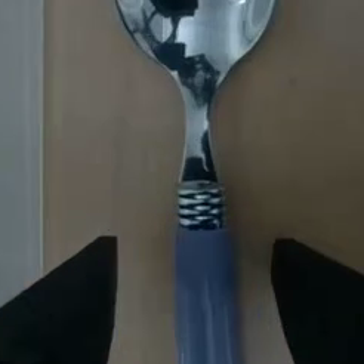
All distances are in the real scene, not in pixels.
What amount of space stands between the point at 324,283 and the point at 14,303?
51 millimetres

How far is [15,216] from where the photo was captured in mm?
116

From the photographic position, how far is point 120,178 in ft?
0.359

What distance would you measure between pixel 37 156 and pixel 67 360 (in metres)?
0.059

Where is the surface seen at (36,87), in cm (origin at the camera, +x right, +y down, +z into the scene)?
(-3.4, -2.2, 10.9)

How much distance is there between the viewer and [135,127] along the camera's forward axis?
0.350 ft

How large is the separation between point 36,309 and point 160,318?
51mm

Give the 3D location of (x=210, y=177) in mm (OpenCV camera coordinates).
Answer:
(6, -1, 105)

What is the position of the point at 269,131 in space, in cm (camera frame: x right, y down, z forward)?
(1.9, -1.1, 10.3)

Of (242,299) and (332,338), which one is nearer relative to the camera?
(332,338)

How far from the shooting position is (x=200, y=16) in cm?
9.7

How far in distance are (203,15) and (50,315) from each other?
0.065 meters

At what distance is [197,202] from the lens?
4.09 inches

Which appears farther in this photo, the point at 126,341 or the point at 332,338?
the point at 126,341

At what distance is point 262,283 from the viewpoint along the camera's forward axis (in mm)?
110

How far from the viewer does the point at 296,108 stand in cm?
10.1

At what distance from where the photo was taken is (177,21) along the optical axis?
98 millimetres

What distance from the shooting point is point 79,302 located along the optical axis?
0.236 ft

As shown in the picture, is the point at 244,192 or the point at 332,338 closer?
the point at 332,338

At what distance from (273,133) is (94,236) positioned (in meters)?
0.048
